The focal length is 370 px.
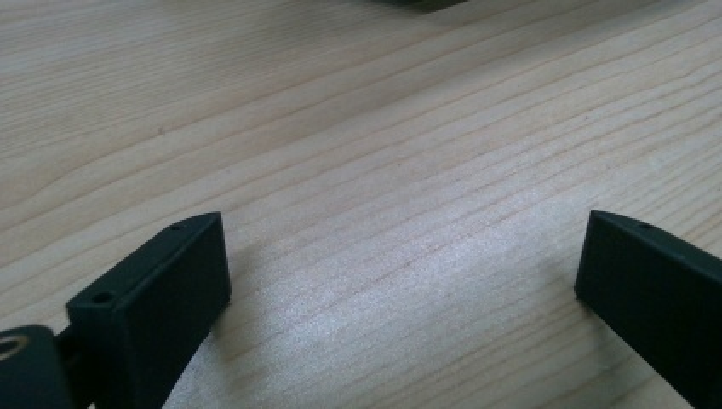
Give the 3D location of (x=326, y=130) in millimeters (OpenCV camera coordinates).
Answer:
(-13, -28, 139)

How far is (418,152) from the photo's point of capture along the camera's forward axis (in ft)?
0.444

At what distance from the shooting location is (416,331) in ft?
0.353

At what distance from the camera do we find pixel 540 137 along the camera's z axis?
5.44 inches

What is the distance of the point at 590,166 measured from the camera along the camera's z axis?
13.2cm

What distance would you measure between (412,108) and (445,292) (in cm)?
7.1

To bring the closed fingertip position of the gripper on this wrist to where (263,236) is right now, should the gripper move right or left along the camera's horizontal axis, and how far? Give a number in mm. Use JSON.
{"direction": "left", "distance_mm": 42}

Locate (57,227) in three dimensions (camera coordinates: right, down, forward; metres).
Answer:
(-0.102, 0.008, 0.123)

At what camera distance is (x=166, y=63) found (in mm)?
155

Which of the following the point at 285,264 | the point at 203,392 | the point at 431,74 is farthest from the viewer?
the point at 431,74

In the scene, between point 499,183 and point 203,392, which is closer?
point 203,392

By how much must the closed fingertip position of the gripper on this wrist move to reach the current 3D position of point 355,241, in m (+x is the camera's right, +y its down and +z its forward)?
(-0.012, 0.004, 0.007)

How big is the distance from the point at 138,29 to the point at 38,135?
0.063 meters

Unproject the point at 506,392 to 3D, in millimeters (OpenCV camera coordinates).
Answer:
(40, 51, 100)

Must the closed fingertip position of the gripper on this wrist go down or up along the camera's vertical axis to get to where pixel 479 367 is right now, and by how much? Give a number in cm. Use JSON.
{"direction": "down", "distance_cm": 3.8}

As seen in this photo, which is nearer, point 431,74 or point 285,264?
point 285,264

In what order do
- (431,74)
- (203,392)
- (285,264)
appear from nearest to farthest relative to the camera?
(203,392) < (285,264) < (431,74)

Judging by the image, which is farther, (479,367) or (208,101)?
(208,101)

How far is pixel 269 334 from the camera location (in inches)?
4.23

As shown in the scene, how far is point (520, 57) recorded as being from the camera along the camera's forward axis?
6.26 inches

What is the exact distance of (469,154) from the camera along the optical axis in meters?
0.135

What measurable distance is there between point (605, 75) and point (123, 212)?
194mm

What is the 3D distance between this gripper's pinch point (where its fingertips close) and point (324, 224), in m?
0.024

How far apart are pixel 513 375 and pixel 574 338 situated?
0.072 ft

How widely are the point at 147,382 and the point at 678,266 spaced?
0.313 feet

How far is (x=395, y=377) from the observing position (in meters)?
0.102

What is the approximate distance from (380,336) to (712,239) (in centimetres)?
11.2
